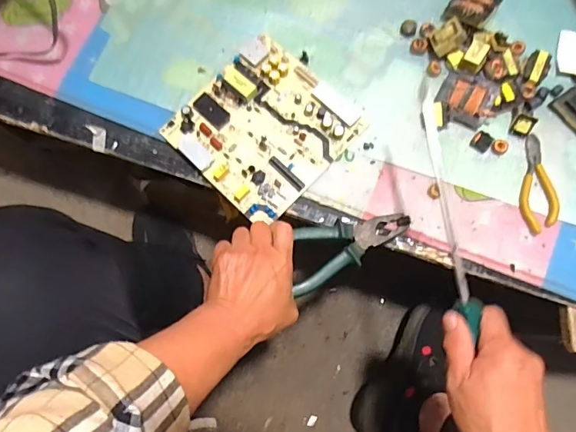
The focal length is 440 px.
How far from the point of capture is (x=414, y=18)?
1.824 ft

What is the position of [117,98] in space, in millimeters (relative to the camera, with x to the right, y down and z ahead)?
(-214, -147, 549)

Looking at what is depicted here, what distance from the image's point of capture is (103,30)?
57.3 cm

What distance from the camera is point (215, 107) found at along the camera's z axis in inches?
20.89

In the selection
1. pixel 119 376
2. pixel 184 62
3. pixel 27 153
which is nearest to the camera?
pixel 119 376

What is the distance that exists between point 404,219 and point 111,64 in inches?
16.30

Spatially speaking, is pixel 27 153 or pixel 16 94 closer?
pixel 16 94

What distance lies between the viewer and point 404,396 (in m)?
0.637

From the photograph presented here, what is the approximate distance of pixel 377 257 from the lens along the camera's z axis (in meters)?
0.769

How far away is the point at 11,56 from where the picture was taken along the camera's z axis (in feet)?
1.884

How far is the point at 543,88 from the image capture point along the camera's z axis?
52.1 cm

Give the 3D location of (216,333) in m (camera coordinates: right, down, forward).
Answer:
(-0.062, 0.103, 0.381)

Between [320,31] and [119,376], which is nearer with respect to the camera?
[119,376]

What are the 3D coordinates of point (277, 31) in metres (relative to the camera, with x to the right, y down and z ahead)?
(-0.014, -0.236, 0.562)

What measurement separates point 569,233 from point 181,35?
520mm

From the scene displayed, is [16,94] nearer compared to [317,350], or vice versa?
[16,94]

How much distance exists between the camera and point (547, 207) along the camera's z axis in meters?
0.491

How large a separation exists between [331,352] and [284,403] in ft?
0.373

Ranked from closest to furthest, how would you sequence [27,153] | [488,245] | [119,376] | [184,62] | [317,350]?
[119,376] → [488,245] → [184,62] → [317,350] → [27,153]

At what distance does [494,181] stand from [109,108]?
47.5 centimetres

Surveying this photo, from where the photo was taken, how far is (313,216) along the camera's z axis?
0.520 m

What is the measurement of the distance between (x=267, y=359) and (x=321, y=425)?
0.137 m

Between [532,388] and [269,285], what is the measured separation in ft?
0.773
